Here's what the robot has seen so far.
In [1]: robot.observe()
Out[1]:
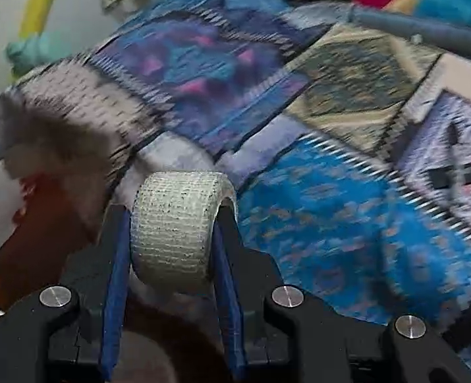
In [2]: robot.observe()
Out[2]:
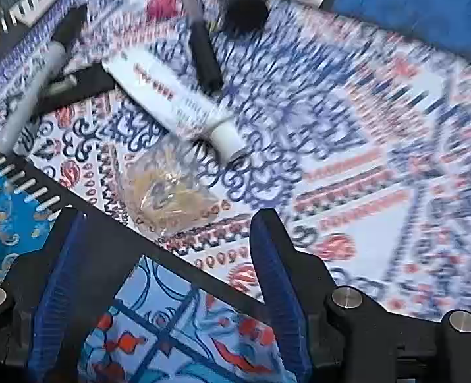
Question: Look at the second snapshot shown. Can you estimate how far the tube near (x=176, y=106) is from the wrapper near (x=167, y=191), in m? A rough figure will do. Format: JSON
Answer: {"estimate_m": 0.04}

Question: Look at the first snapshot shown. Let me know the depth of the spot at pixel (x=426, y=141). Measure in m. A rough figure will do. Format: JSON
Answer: {"estimate_m": 0.41}

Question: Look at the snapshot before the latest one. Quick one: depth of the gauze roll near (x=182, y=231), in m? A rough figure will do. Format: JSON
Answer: {"estimate_m": 0.11}

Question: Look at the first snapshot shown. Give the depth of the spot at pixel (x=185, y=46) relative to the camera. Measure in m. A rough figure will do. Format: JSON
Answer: {"estimate_m": 0.50}

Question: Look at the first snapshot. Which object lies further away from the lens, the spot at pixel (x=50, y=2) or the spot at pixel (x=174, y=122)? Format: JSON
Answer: {"estimate": "spot at pixel (x=50, y=2)"}

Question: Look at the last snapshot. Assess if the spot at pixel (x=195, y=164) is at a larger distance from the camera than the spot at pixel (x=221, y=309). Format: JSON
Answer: {"estimate": true}

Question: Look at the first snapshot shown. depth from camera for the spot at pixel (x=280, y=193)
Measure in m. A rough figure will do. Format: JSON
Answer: {"estimate_m": 0.38}

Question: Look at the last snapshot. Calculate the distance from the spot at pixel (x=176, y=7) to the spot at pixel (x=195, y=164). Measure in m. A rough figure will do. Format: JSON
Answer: {"estimate_m": 0.11}

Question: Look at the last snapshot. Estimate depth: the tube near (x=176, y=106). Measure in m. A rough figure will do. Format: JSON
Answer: {"estimate_m": 0.20}

